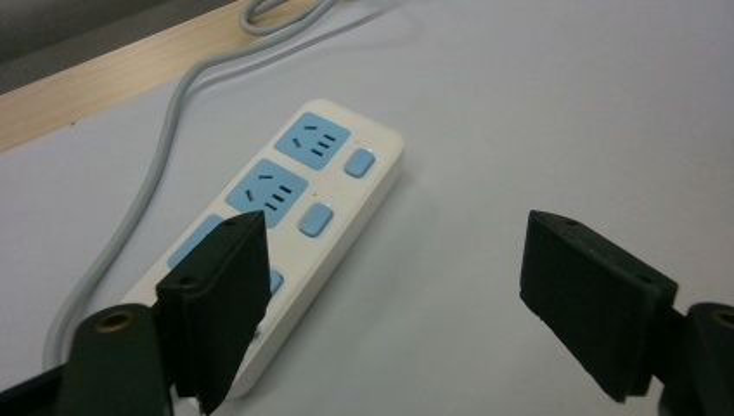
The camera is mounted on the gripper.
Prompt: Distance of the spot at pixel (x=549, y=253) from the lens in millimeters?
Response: 88 millimetres

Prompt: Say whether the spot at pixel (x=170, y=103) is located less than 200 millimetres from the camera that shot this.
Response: No

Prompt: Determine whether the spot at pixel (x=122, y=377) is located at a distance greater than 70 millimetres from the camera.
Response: No

